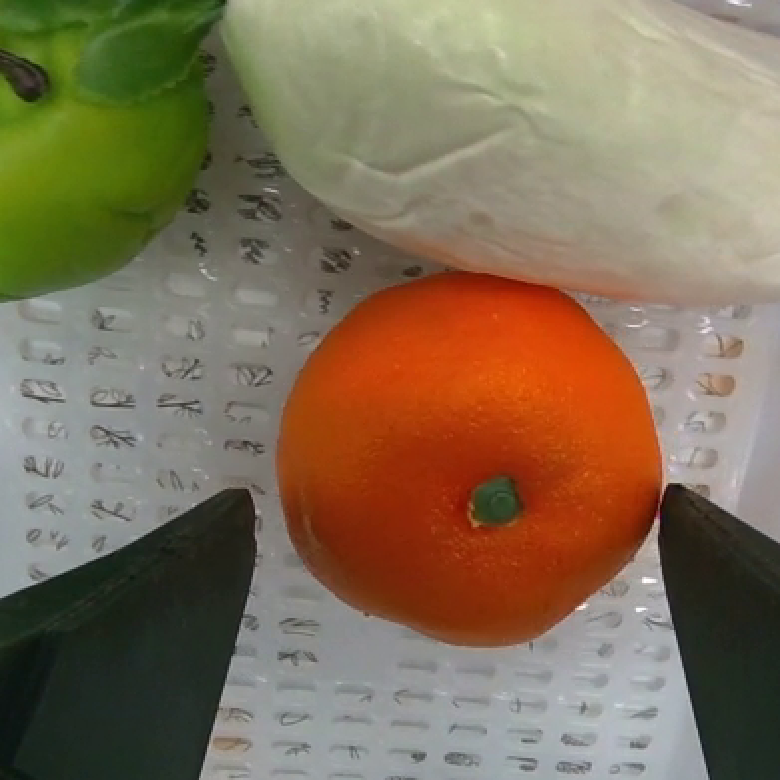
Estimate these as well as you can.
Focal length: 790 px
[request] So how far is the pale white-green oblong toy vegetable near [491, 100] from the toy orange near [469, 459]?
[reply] I'd say 5.5 cm.
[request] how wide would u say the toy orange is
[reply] It measures about 6.6 cm.
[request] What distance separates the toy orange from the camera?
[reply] The depth is 12.8 cm.
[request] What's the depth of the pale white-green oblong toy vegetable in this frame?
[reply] The pale white-green oblong toy vegetable sits about 10.2 cm away.
